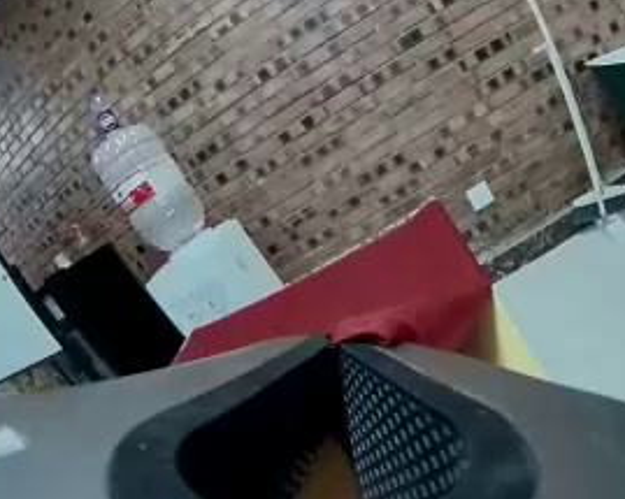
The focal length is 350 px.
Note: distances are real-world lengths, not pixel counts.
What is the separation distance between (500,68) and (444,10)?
0.303 metres

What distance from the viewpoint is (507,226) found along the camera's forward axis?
133.6 centimetres

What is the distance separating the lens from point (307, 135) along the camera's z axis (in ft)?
4.153

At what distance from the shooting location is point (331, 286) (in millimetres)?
636

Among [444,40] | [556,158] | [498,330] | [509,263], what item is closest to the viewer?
[498,330]

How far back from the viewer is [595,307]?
99.5cm

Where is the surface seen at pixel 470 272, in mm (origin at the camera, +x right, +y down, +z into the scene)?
(190, 33, 408)

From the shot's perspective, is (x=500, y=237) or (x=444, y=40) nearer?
(x=444, y=40)

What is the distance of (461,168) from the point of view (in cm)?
125.2

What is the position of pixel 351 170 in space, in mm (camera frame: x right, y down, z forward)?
(150, -298, 1306)

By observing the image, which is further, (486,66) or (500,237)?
(500,237)

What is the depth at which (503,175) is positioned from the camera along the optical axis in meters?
1.244

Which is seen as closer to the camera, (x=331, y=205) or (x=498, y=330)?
(x=498, y=330)

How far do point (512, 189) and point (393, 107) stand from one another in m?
0.587

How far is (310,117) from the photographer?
1235mm

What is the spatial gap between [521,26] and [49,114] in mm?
2068

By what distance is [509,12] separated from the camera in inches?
38.12

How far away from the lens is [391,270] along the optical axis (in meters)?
0.544

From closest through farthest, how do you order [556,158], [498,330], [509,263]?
[498,330] → [556,158] → [509,263]

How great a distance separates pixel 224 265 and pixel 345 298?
672mm

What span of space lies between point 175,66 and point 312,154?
2.134 ft

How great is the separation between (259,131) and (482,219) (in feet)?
3.150

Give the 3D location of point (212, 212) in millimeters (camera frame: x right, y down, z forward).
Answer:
(-420, -147, 1453)
